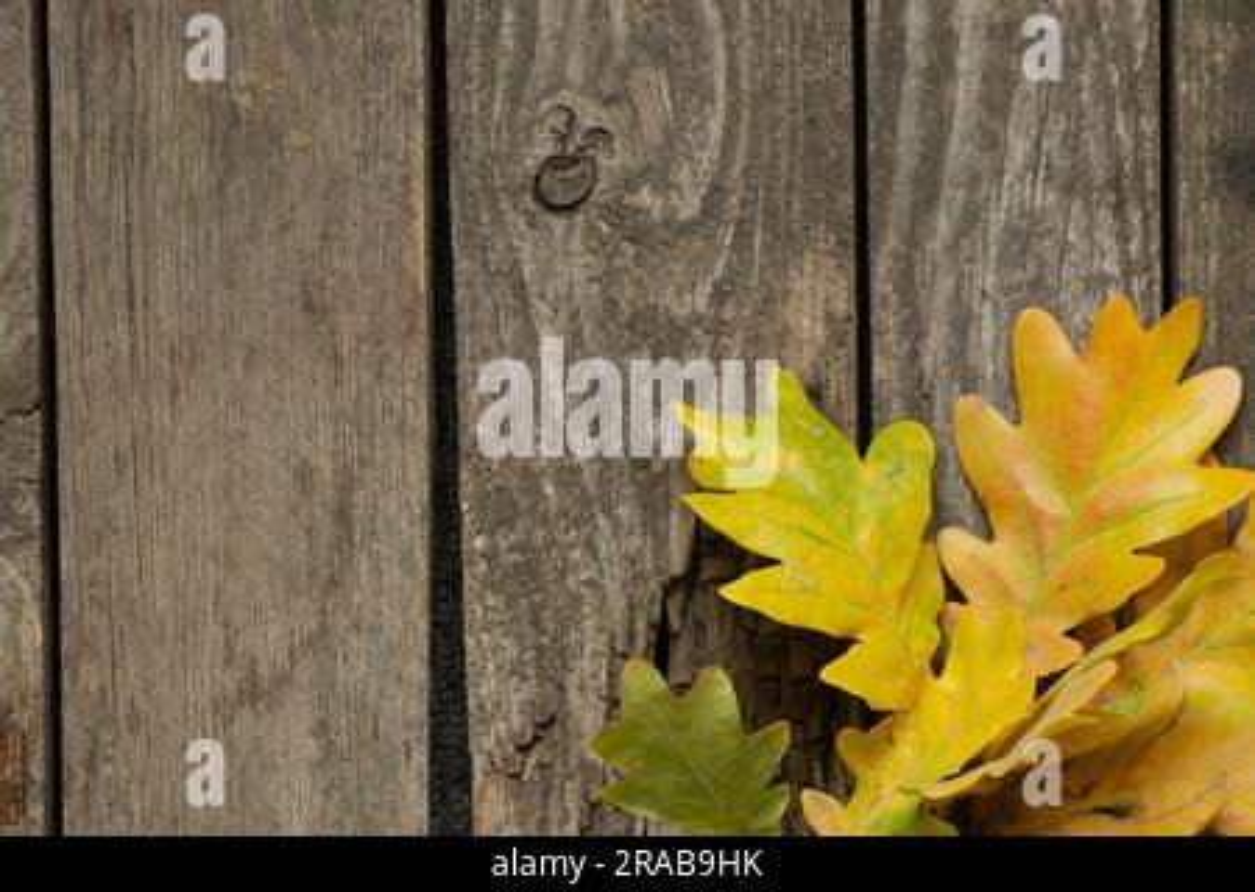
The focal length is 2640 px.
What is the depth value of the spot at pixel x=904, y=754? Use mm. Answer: 716 millimeters
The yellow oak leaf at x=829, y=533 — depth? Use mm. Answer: 722 millimeters
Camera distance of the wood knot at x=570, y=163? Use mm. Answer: 740 millimeters
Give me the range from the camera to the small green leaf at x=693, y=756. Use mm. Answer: 716 millimeters
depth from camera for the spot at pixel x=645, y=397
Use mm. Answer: 741 millimeters
